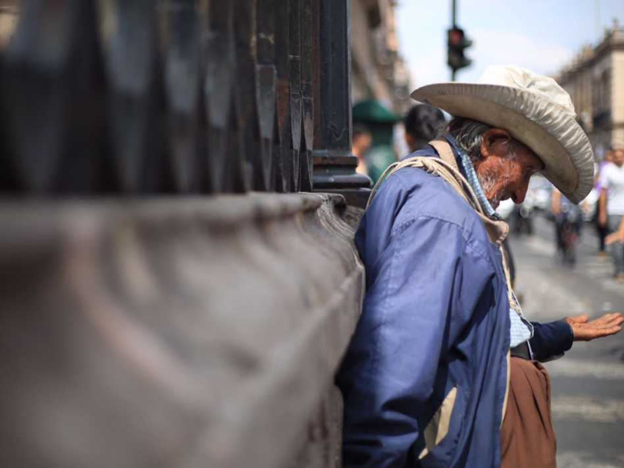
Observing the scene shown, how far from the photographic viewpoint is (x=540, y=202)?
145 feet

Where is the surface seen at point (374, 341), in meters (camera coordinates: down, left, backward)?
(0.27, -0.16, -2.24)

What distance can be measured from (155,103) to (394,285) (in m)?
1.42

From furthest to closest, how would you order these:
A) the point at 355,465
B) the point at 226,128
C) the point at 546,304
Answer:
the point at 546,304
the point at 355,465
the point at 226,128

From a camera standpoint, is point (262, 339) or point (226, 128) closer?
point (262, 339)

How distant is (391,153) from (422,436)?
8.27m

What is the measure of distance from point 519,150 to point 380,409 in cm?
124

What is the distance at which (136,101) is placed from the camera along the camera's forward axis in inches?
35.2

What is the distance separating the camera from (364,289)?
85.5 inches

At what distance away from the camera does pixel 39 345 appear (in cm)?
64

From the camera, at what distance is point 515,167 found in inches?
121

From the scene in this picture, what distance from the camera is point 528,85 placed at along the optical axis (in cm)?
301

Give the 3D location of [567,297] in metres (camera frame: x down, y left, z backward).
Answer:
(0.86, -3.43, -12.01)

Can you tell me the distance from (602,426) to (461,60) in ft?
34.2

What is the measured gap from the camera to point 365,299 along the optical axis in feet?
7.61

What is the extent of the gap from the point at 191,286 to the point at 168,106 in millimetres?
235

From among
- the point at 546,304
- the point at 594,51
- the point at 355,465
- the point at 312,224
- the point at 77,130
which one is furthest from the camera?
the point at 594,51

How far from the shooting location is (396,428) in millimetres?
2230

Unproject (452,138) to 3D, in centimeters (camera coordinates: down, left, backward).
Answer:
(-33, -48, -305)

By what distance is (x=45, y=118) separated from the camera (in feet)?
2.31

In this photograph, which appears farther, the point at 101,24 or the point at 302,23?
the point at 302,23

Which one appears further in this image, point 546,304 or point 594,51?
point 594,51

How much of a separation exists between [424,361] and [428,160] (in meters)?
0.77
